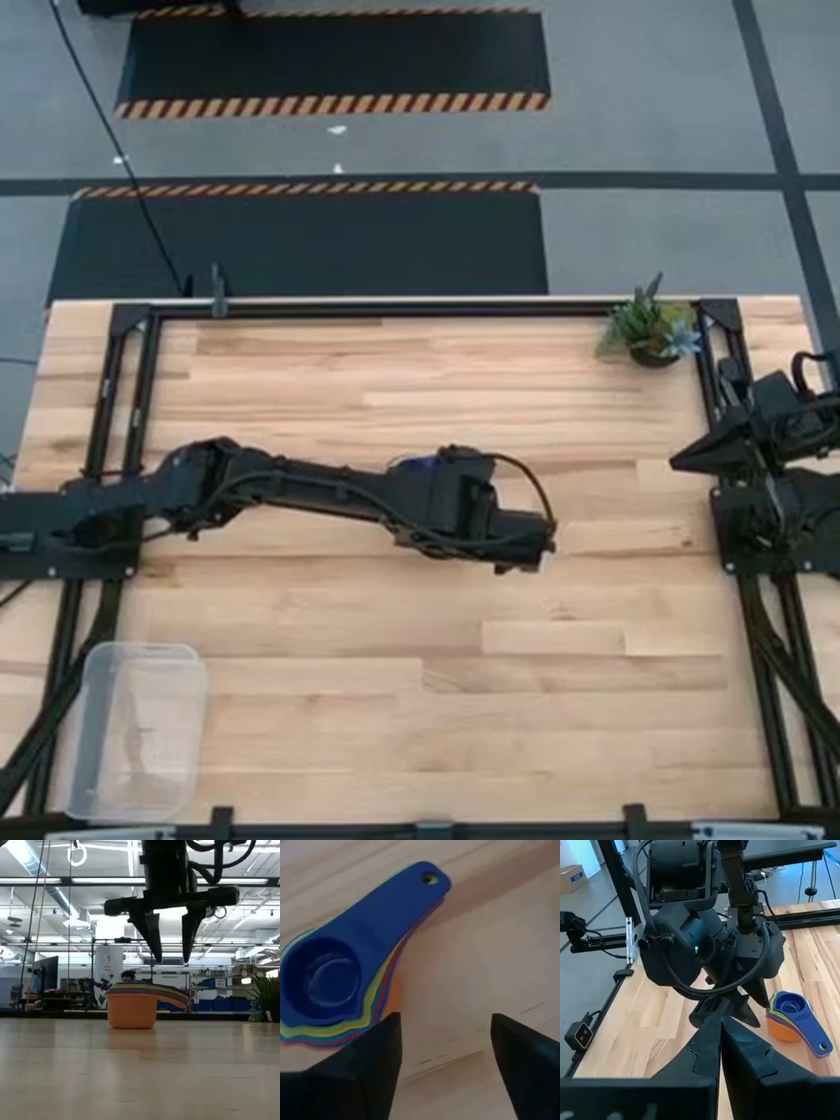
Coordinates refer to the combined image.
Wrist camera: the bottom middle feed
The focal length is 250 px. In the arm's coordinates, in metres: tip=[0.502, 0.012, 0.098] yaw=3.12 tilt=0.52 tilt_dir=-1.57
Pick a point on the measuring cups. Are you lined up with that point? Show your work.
Measuring cups: at (344, 976)
Spot straight below the gripper: (442, 1026)
Offset right in the image ≈ -0.064 m
Offset up in the image ≈ 0.032 m
Image right, in the arm's axes = (cos(yaw), sin(yaw)) = (cos(3.12), sin(3.12)) = (-1.000, 0.022)
Image up, in the arm's axes = (-sin(yaw), cos(yaw)) = (-0.022, -1.000)
Move = offset right × image right + offset up × image up = -0.064 × (-1.000, 0.022) + 0.032 × (-0.022, -1.000) = (0.063, -0.033) m
Target = tip + move = (0.502, 0.012) + (0.063, -0.033) = (0.565, -0.021) m
Length of the move = √(0.063² + (-0.033)²) = 0.071 m
Lined up (within 0.02 m)? 0.071 ≥ 0.02, so no
